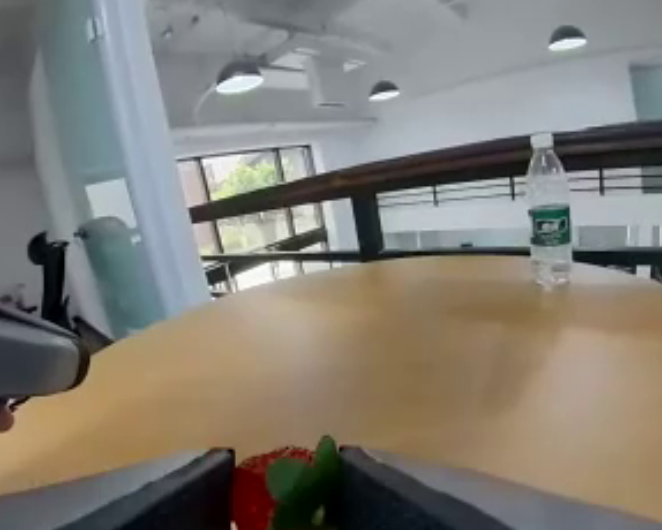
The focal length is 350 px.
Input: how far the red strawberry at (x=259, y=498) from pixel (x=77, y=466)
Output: 0.33 metres
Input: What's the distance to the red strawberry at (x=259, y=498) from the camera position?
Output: Maybe 0.09 metres.
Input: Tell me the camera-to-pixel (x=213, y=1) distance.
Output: 3.44 metres from the camera.
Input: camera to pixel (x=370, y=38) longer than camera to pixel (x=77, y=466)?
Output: Yes
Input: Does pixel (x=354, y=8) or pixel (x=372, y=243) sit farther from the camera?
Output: Pixel (x=354, y=8) is farther.
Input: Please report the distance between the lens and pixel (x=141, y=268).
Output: It's roughly 1.27 metres from the lens.
